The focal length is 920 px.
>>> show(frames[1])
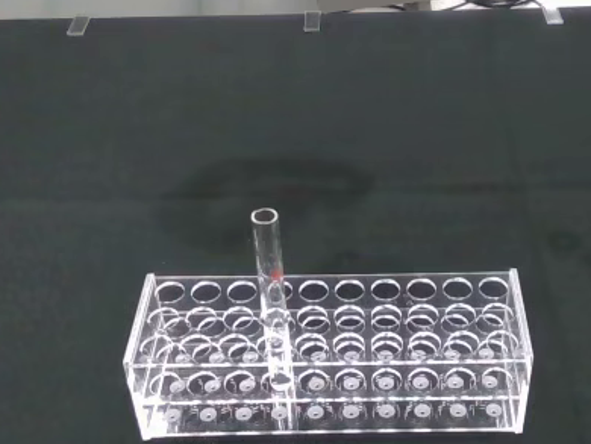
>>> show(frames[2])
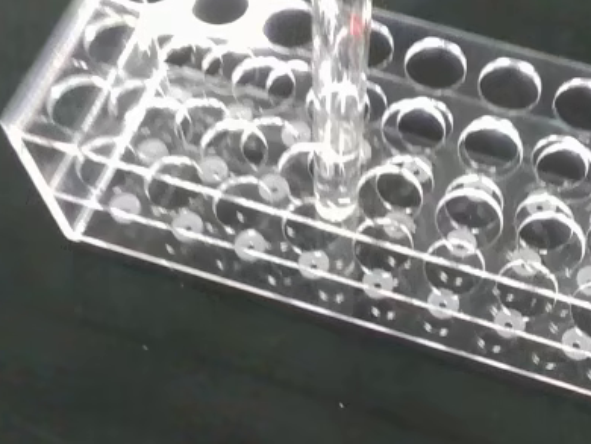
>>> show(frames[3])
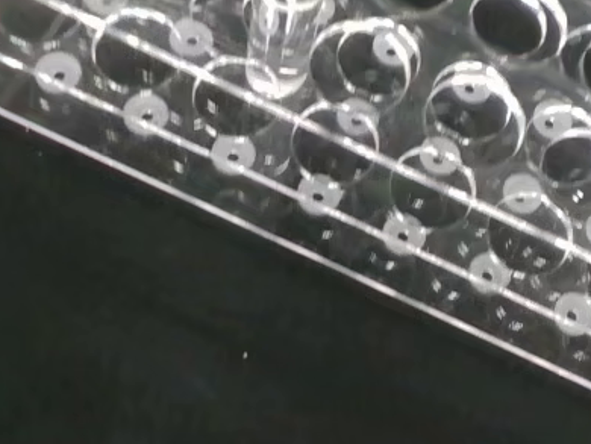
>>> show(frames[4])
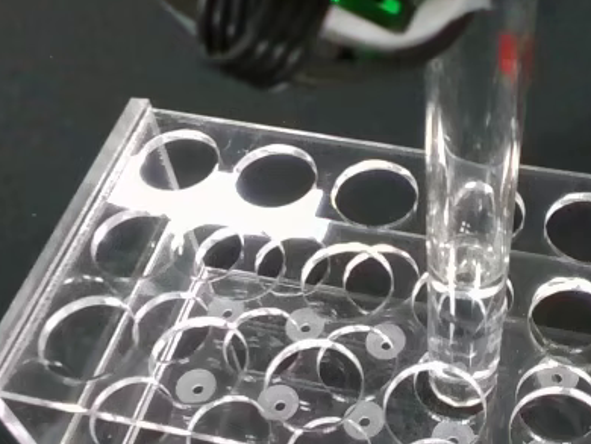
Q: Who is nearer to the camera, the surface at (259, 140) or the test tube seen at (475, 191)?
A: the test tube seen at (475, 191)
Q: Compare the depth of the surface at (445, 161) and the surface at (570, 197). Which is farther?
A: the surface at (570, 197)
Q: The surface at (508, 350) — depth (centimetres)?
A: 19.4 centimeters
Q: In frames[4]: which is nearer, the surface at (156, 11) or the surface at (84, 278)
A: the surface at (84, 278)
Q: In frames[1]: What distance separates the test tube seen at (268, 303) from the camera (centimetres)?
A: 57.8 centimeters
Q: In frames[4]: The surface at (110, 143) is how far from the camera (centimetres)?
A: 22.2 centimeters
